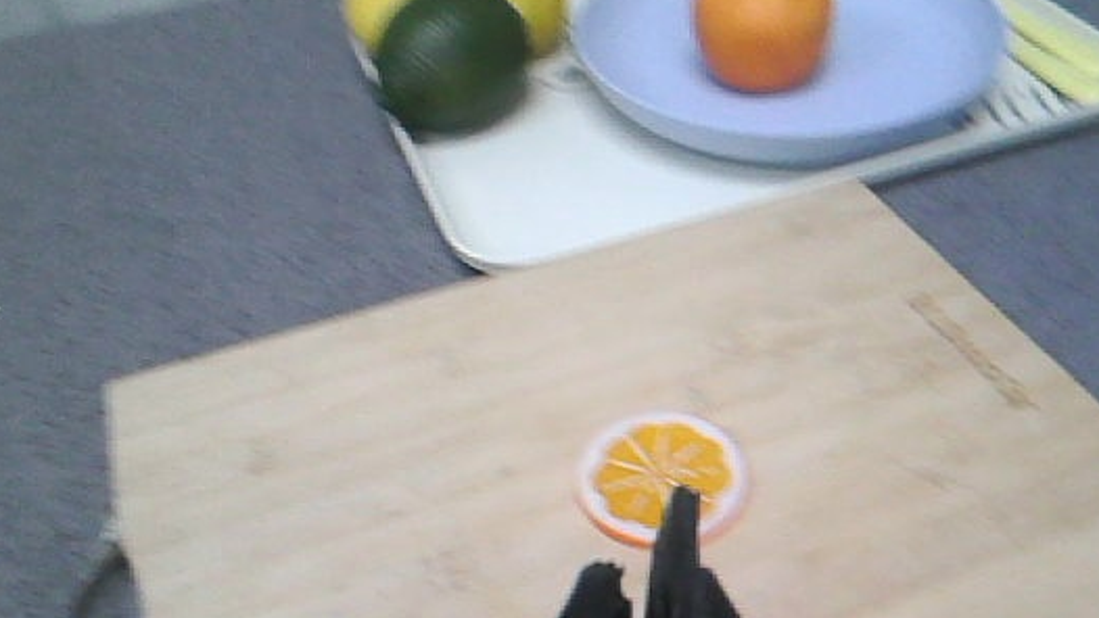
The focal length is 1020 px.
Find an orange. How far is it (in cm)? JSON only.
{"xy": [761, 3], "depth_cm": 50.3}
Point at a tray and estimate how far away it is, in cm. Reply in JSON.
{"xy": [560, 180], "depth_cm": 50.6}
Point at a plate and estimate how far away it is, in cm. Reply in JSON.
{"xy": [918, 34], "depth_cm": 58.3}
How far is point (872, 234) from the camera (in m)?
0.44
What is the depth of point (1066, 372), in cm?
37.4
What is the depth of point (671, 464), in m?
0.35
